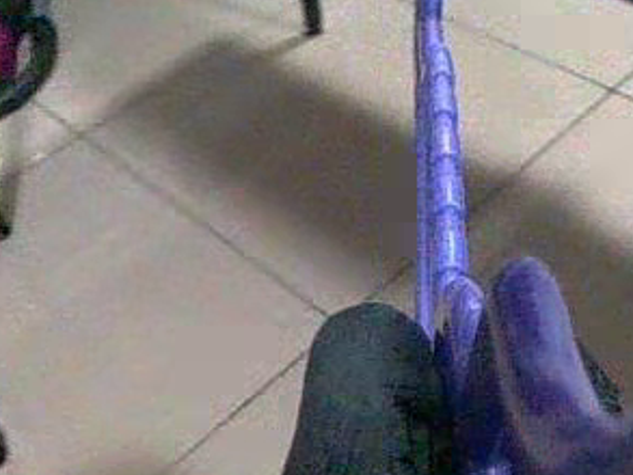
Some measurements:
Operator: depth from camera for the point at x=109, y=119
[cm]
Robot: 128.8 centimetres
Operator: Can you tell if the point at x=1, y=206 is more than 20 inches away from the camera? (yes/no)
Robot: Yes
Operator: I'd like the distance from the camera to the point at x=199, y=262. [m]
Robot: 1.080 metres
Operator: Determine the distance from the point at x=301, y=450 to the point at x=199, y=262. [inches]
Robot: 40.1 inches
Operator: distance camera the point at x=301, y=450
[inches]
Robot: 2.9 inches
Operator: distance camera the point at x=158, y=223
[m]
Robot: 1.136 metres
